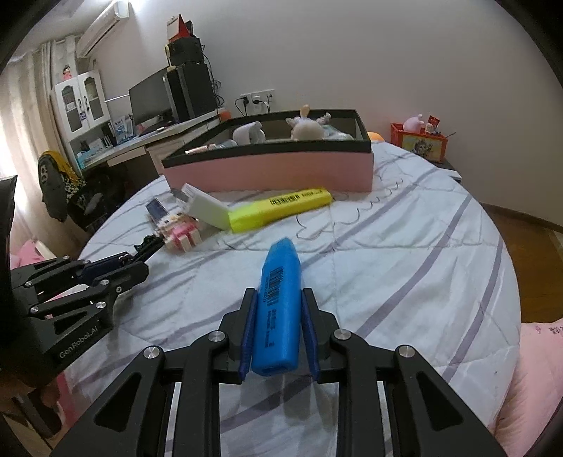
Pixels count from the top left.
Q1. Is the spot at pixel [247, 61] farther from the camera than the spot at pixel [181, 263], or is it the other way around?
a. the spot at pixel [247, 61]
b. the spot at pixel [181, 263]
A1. a. the spot at pixel [247, 61]

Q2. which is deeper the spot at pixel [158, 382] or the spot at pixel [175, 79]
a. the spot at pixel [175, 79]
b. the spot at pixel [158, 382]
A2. a. the spot at pixel [175, 79]

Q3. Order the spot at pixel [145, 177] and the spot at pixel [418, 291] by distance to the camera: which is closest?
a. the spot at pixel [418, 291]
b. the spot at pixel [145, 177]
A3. a. the spot at pixel [418, 291]

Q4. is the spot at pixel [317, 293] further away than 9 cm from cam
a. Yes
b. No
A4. a. Yes

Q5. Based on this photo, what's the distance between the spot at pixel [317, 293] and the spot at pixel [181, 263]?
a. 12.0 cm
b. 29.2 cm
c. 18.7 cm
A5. a. 12.0 cm

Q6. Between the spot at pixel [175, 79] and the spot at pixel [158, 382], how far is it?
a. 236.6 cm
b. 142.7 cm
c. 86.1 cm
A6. b. 142.7 cm

